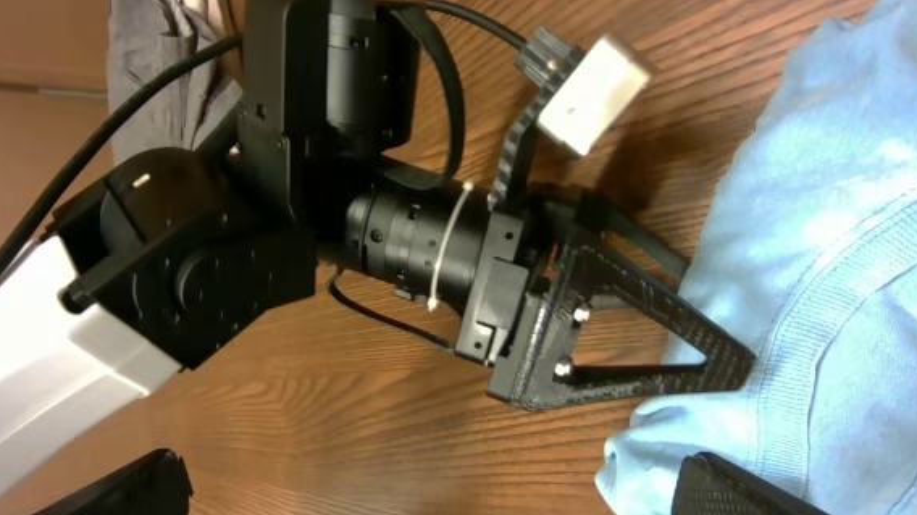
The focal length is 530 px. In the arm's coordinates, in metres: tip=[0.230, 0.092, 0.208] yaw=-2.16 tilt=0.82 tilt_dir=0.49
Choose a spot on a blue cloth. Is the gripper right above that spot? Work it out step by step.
Blue cloth: pixel (825, 249)
Going straight down, the gripper lands at: (674, 368)
Offset right in the image ≈ 0.036 m
Offset up in the image ≈ 0.042 m
Image right, in the arm's axes = (cos(yaw), sin(yaw)) = (cos(-2.16), sin(-2.16)) = (-0.556, -0.831)
Image up, in the arm's axes = (-sin(yaw), cos(yaw)) = (0.831, -0.556)
Move = offset right × image right + offset up × image up = 0.036 × (-0.556, -0.831) + 0.042 × (0.831, -0.556) = (0.015, -0.053) m
New position = tip + move = (0.230, 0.092) + (0.015, -0.053) = (0.245, 0.039) m
Length of the move = √(0.015² + (-0.053)²) = 0.055 m
Lined up (within 0.02 m)? 0.055 ≥ 0.02, so no
